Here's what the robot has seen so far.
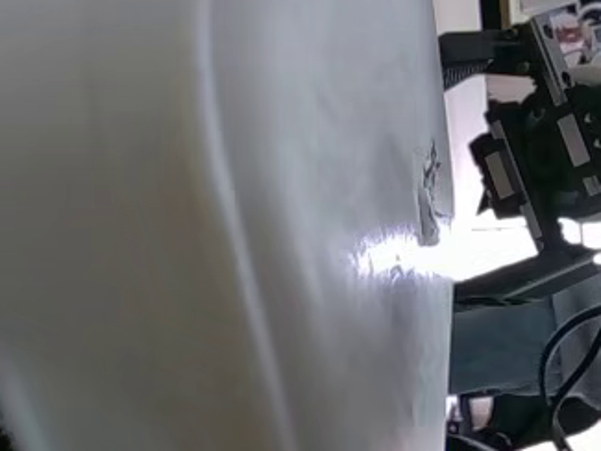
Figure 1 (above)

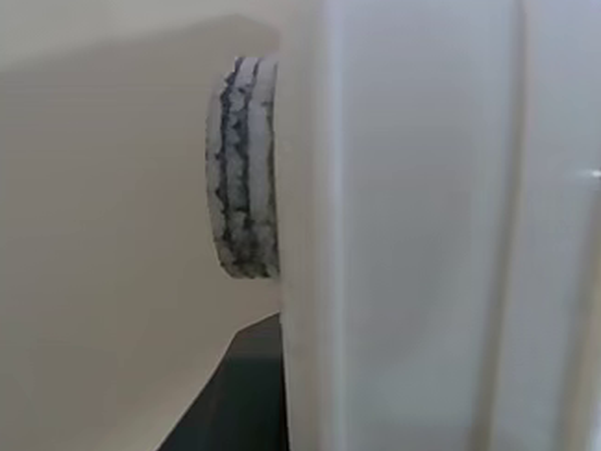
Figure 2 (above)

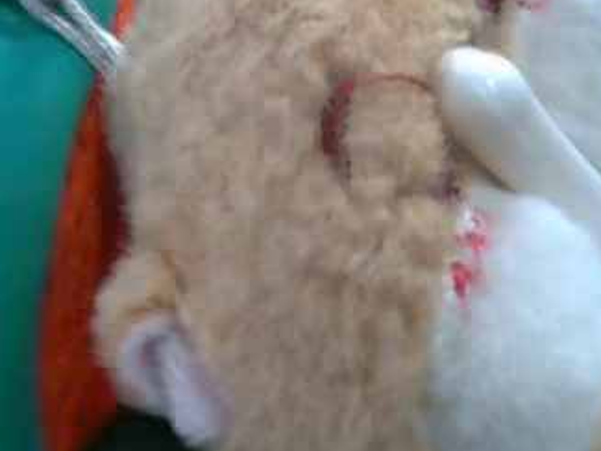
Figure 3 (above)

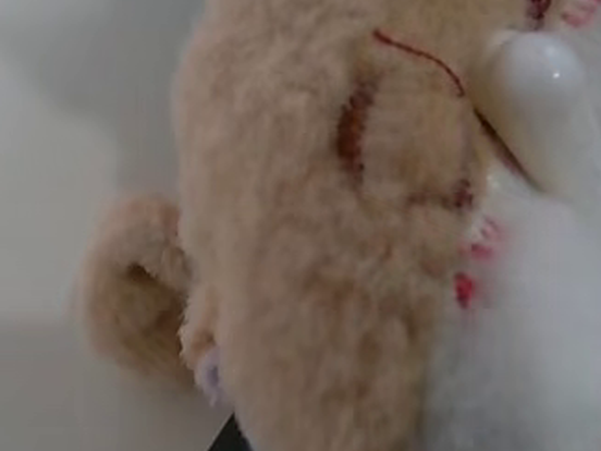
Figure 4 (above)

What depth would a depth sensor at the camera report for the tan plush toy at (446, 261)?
57 mm

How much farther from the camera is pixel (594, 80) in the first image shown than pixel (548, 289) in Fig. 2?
210 mm

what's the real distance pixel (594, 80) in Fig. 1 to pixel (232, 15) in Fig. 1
235 mm

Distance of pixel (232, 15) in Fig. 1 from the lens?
64 mm

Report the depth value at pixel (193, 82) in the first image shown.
57 mm

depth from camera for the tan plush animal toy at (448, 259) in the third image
62 mm

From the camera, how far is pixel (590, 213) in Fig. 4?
63 mm

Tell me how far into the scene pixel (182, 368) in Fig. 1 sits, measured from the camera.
60 mm

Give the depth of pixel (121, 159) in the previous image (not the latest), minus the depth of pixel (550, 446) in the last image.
26 mm

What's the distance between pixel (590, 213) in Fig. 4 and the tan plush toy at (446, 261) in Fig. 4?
16 mm

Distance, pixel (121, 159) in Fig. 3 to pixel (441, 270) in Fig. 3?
37 mm

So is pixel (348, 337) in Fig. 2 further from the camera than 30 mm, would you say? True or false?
true

